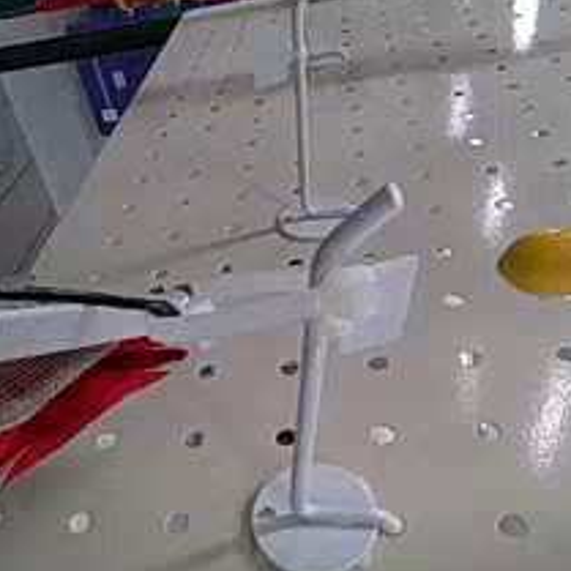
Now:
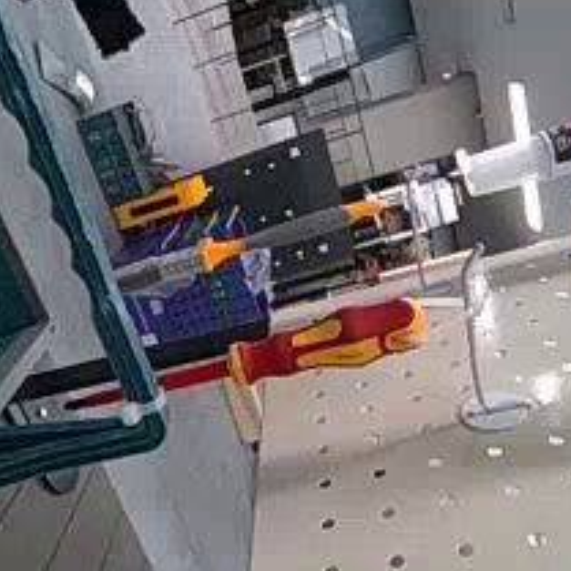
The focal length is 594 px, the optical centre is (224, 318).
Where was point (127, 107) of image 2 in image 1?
out of view
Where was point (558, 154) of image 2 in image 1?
out of view
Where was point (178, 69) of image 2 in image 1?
out of view
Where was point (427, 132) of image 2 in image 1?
out of view
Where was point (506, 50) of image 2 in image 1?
out of view
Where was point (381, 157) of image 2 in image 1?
out of view
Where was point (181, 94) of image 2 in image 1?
out of view
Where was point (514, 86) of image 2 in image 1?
out of view
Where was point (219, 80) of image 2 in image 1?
out of view
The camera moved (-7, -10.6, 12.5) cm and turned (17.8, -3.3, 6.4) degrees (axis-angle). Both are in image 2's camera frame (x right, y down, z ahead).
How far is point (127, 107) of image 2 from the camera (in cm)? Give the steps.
In image 1: out of view, so can't triangulate
Estimated depth ≈ 285.0 cm
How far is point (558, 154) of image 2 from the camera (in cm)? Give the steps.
In image 1: out of view, so can't triangulate
Estimated depth ≈ 40.5 cm
